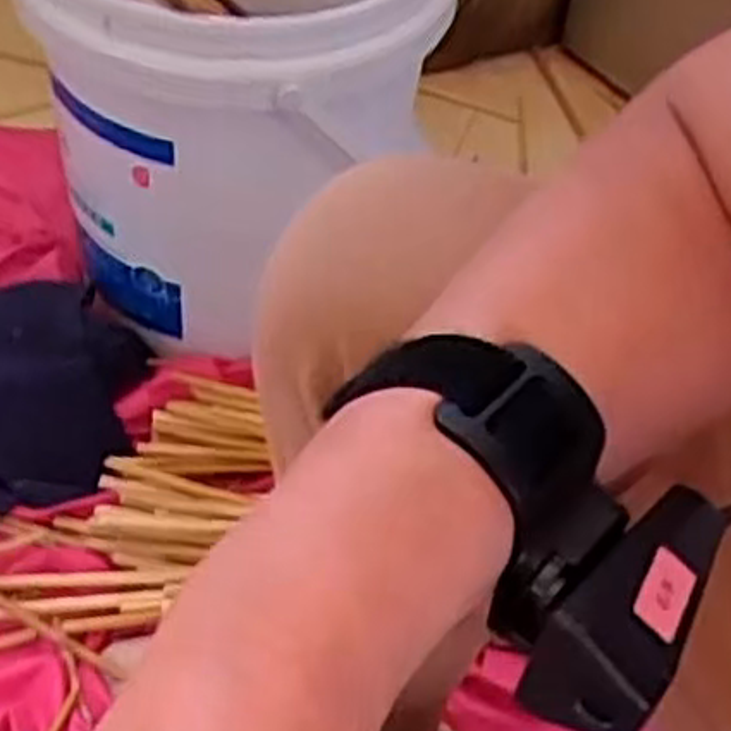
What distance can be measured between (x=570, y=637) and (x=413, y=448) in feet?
0.18

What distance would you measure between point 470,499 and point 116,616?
1.723ft

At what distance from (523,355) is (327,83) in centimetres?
46.6

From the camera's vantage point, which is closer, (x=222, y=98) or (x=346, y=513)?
(x=346, y=513)

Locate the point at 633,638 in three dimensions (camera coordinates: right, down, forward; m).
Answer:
(0.062, 0.063, 0.277)

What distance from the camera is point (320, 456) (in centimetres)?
27.6

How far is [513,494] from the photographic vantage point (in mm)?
275

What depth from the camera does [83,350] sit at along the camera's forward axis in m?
0.86

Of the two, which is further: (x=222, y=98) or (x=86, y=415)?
(x=86, y=415)

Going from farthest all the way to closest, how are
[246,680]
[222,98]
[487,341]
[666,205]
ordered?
[222,98] > [666,205] > [487,341] > [246,680]

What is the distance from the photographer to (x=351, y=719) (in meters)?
0.23

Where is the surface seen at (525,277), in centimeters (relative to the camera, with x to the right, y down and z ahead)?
(4.0, -2.2, 30.5)

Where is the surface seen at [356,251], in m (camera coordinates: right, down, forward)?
(-0.003, -0.036, 0.387)

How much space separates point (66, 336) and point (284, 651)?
676mm

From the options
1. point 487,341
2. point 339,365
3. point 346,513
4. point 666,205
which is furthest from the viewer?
point 339,365

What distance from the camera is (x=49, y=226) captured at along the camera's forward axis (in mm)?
966

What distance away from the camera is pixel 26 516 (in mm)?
799

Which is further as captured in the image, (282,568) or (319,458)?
(319,458)

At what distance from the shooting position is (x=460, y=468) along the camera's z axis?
0.885 ft

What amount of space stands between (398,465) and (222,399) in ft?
1.93

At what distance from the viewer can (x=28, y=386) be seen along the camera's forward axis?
0.83 metres

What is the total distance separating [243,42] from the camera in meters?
0.68

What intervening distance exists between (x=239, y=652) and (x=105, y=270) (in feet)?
2.26
